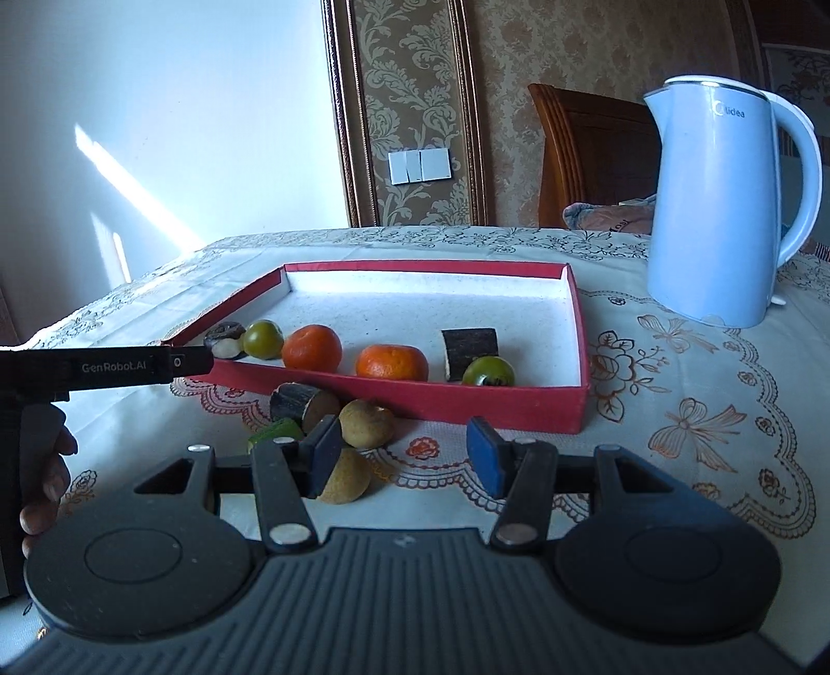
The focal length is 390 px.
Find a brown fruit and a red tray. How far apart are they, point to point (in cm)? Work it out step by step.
Brown fruit: pixel (366, 423), depth: about 20.4 cm
Red tray: pixel (519, 407), depth: about 19.9 cm
Offset across the image: about 8.3 cm
Depth offset = 20.4 - 19.9 = 0.5 cm
Distance = sqrt(offset across the image^2 + depth offset^2) = sqrt(8.3^2 + 0.5^2) = 8.3 cm
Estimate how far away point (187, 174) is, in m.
0.88
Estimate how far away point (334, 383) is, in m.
0.23
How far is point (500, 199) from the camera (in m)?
1.18
